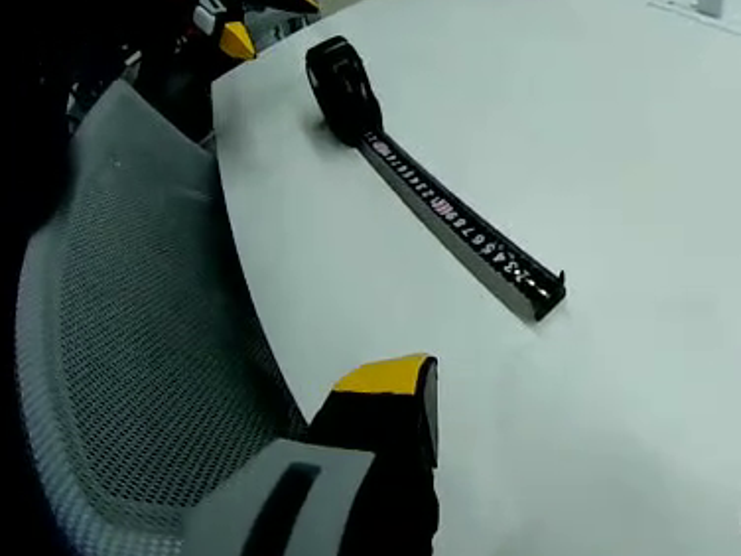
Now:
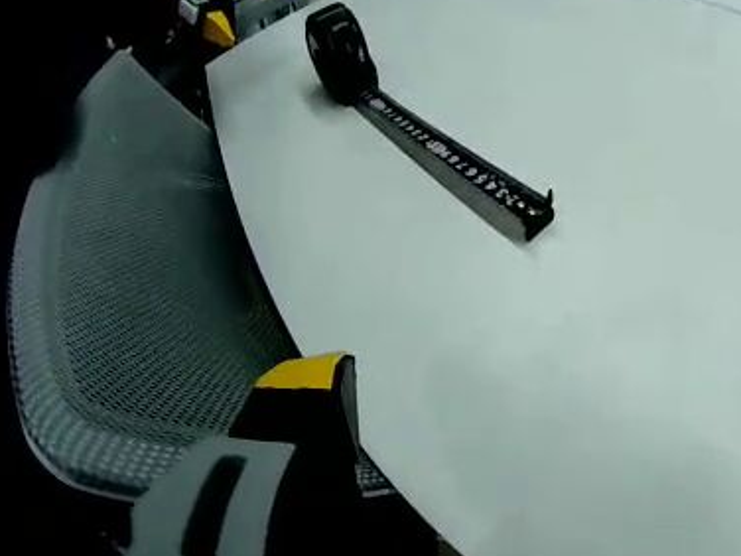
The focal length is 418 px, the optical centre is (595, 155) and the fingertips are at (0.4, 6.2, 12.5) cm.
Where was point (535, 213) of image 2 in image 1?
[546, 293]
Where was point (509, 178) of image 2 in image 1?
[519, 251]
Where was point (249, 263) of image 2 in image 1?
[252, 319]
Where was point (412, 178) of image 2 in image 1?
[416, 237]
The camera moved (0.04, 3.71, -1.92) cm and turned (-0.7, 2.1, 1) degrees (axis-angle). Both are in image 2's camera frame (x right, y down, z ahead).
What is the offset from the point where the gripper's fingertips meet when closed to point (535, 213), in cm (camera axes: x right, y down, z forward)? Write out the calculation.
In image 1: (546, 293)
Lens distortion: small
Corrected for the turn = (546, 293) rotated by (0.7, -2.1, -1) degrees = (533, 289)
Disparity in y = 289 - 213 = 76 px
Pixels from centre = 289 - 155 = 134 px
Depth = (focal length * move down - pixels from centre * move ahead) / disparity = (418 * 3.71 - 134 * (-1.92)) / 76 = (1550.78 - (-257.28)) / 76 = 1808.06 / 76 = 23.8 cm
Right of the camera = (x - centre x) * depth / focal length = (535 - 595) * 23.8 / 418 = -3.4 cm
Down from the camera = (y - centre y) * depth / focal length = (213 - 155) * 23.8 / 418 = 3.3 cm
Offset = (right, down, depth) - fingertips = (-3.4, 3.3, 23.8) - (0.4, 6.2, 12.5) = (-3.8, -2.9, 11.3) cm
Is that point where the fingertips would close? no
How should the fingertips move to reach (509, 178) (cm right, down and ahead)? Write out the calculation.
In image 1: (519, 251)
Lens distortion: small
Corrected for the turn = (519, 251) rotated by (0.7, -2.1, -1) degrees = (505, 248)
Disparity in y = 248 - 178 = 70 px
Pixels from centre = 248 - 155 = 93 px
Depth = (focal length * move down - pixels from centre * move ahead) / disparity = (418 * 3.71 - 93 * (-1.92)) / 70 = (1550.78 - (-178.56)) / 70 = 1729.34 / 70 = 24.7 cm
Right of the camera = (x - centre x) * depth / focal length = (509 - 595) * 24.7 / 418 = -5.1 cm
Down from the camera = (y - centre y) * depth / focal length = (178 - 155) * 24.7 / 418 = 1.4 cm
Offset = (right, down, depth) - fingertips = (-5.1, 1.4, 24.7) - (0.4, 6.2, 12.5) = (-5.5, -4.8, 12.2) cm
Is that point where the fingertips would close? no
